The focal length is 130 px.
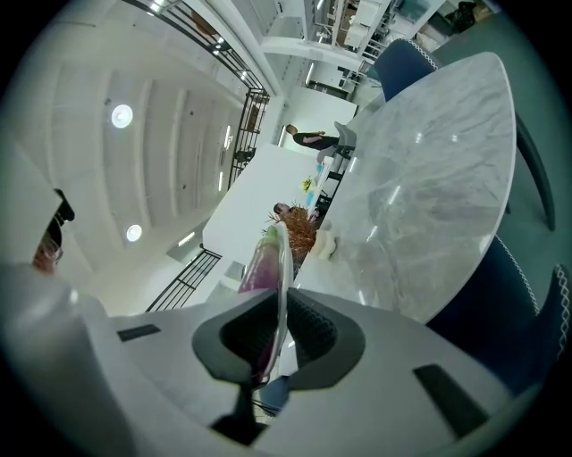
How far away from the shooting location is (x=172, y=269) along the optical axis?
12.806 ft

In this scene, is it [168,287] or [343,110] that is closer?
[168,287]

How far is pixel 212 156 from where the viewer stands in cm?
654.8

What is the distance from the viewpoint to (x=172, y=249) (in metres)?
4.710

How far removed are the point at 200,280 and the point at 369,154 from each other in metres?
5.224

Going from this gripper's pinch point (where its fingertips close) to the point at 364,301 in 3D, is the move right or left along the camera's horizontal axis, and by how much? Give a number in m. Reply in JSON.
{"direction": "right", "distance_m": 0.172}

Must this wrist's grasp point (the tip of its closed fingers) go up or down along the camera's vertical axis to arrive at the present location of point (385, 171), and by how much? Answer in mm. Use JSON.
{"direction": "up", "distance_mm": 194}

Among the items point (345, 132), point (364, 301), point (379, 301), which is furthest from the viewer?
point (345, 132)

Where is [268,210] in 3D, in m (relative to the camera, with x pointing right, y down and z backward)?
(-0.424, -0.404, -3.622)

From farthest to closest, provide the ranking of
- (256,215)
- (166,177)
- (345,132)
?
(166,177) → (256,215) → (345,132)

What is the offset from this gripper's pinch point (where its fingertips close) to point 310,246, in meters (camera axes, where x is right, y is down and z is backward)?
(0.104, 0.027, -0.384)

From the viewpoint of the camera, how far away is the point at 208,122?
5.108 metres

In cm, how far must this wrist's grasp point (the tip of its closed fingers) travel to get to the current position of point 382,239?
25.9

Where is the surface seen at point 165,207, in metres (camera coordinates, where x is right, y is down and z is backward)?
(-5.470, -0.813, -5.042)

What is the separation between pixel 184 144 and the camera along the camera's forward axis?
458.2 cm

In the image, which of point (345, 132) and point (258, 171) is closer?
point (345, 132)

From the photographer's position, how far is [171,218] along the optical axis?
5.541m

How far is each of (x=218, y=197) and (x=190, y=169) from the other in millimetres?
3110

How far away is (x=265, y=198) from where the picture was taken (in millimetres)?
3502

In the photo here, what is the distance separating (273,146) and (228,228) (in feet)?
9.366

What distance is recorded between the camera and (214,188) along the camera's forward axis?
7.900 m

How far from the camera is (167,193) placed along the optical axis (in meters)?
4.857

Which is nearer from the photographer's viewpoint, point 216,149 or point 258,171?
point 258,171

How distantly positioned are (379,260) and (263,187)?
3.400 metres

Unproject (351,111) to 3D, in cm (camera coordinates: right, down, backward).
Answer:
(260.0, -440.5, -396.1)

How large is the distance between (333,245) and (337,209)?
0.212 m

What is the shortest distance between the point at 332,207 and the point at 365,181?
310mm
